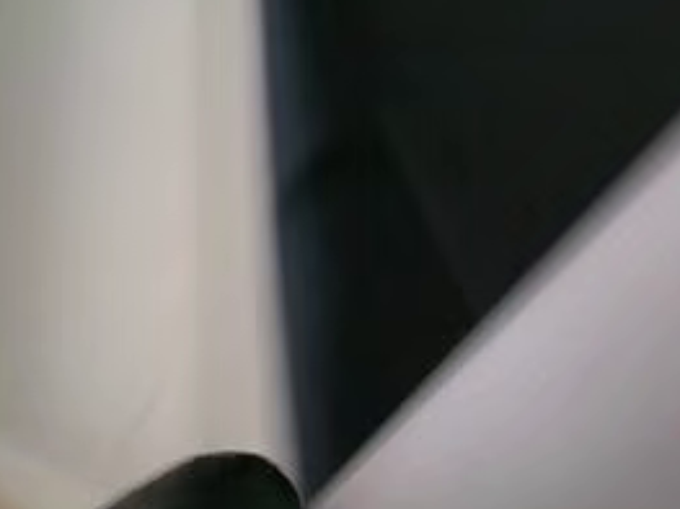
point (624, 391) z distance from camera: 7 centimetres.
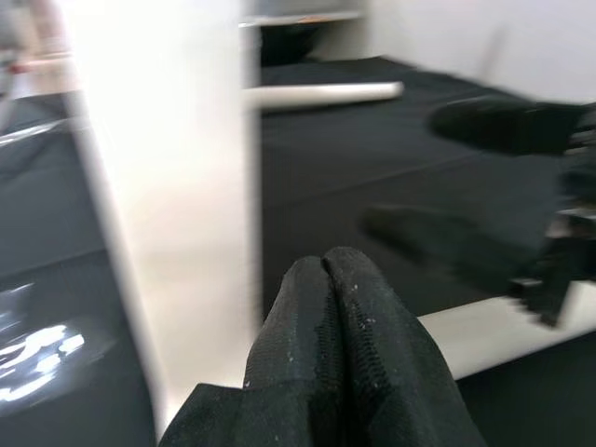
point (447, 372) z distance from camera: 6 centimetres.
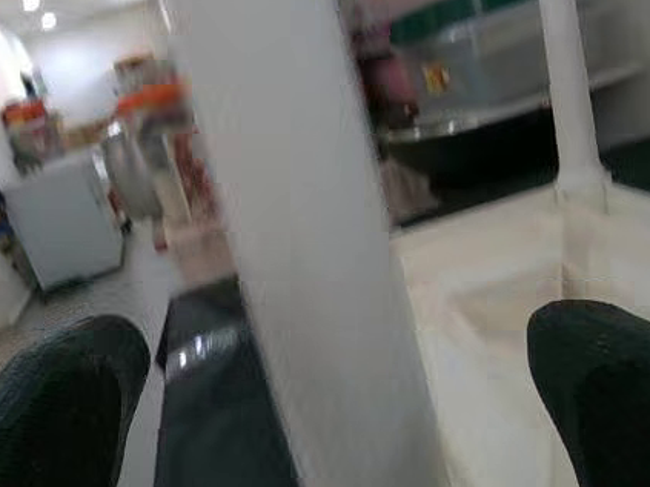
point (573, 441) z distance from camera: 9 centimetres.
